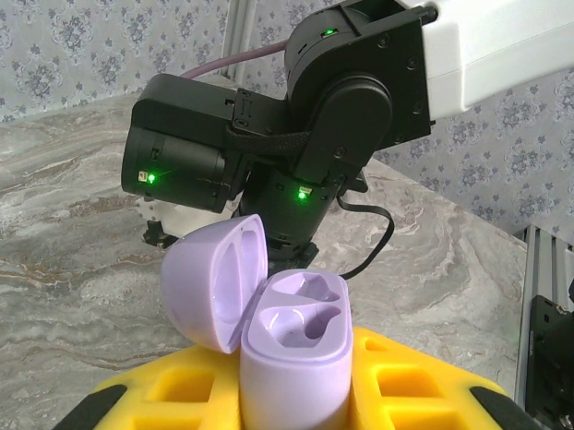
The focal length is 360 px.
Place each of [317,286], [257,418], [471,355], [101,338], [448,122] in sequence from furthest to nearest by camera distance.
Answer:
[448,122] → [471,355] → [101,338] → [317,286] → [257,418]

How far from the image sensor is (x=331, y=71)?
0.16 m

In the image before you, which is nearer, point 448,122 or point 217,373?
point 217,373

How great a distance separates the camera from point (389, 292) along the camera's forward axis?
448 millimetres

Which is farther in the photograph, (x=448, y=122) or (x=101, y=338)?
(x=448, y=122)

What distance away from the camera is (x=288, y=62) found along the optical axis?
0.19 m

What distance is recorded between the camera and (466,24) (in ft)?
0.51

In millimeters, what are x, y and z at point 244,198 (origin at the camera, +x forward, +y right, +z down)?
(237, -28, -10)

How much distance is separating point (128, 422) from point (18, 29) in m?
0.61

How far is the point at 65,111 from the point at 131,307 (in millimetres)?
379

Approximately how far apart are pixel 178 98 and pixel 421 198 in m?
0.54

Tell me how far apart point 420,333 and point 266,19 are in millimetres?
706

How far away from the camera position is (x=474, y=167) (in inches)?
27.08

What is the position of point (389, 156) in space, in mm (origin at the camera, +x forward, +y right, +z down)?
(771, 220, -125)

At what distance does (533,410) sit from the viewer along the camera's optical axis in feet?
1.21

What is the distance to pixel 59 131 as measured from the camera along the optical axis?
1.690 feet

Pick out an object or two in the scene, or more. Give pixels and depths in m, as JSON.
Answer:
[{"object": "open lilac charging case", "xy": [292, 356], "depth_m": 0.058}]

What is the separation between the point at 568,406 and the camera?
378 mm
